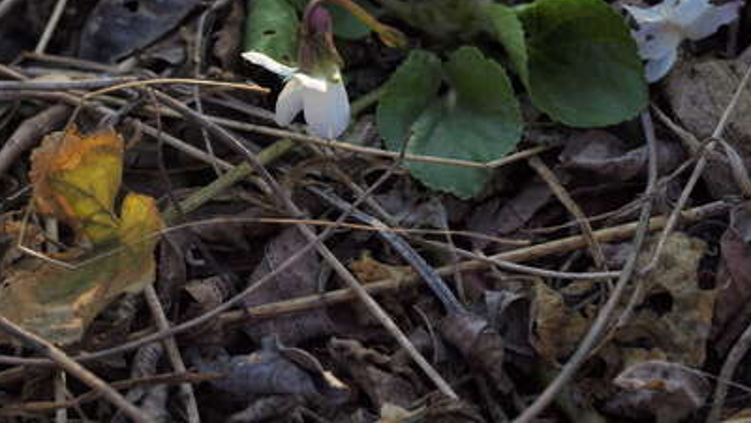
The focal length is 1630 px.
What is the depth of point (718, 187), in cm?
28.6
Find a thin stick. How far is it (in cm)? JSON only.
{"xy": [314, 241], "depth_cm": 27.6}
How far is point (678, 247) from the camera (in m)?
0.28
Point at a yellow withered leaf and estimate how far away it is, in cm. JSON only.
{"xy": [81, 277], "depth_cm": 27.6}
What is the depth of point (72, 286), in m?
0.28
